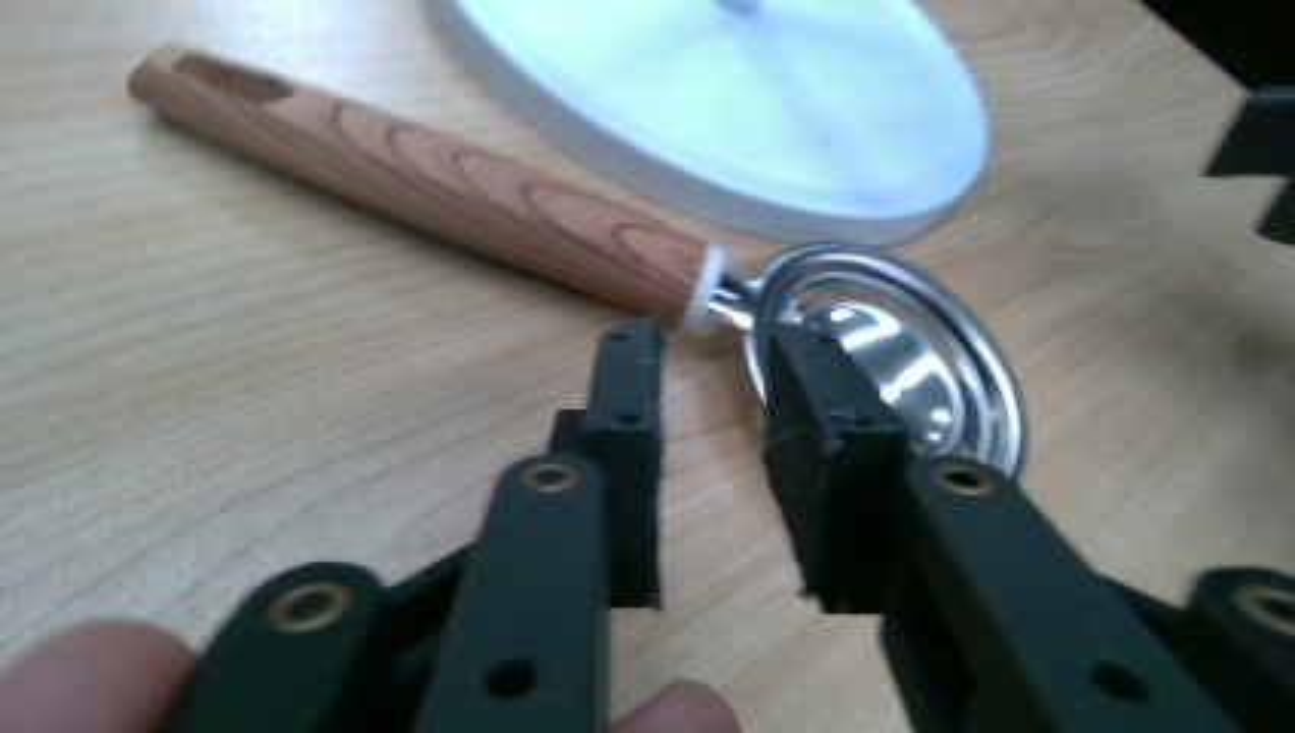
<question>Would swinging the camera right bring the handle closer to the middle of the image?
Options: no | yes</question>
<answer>no</answer>
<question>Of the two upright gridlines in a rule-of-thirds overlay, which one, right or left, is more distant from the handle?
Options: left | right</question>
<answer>right</answer>
